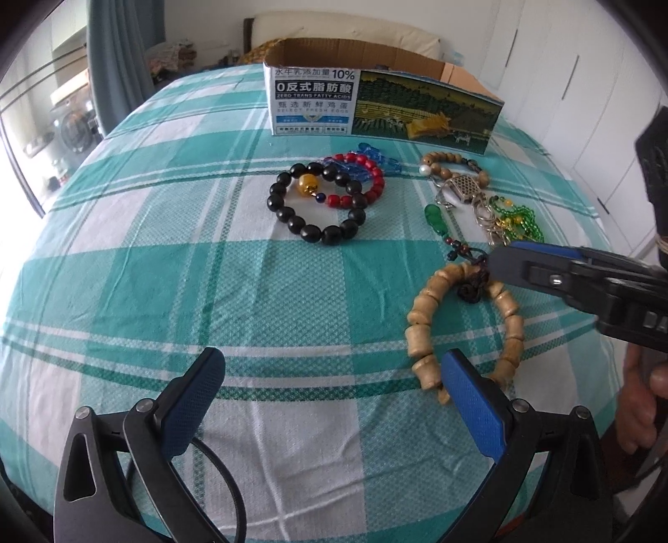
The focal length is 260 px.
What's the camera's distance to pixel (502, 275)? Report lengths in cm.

The depth is 10.9 centimeters.

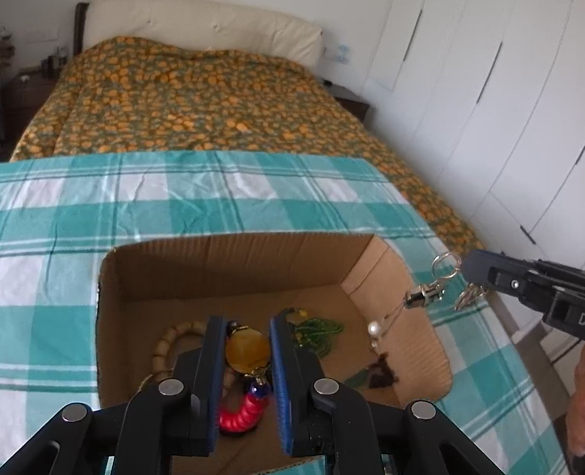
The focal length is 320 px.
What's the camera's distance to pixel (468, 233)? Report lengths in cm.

The depth is 126.4 centimeters.

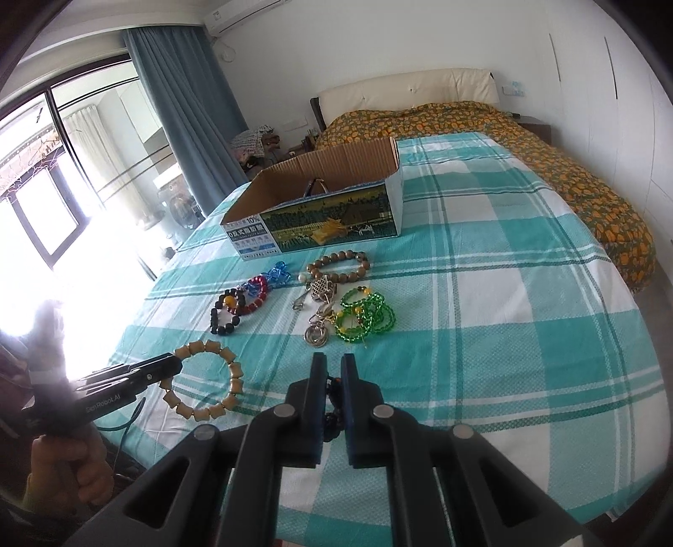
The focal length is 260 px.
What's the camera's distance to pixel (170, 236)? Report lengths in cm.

The depth is 262.5 centimeters.

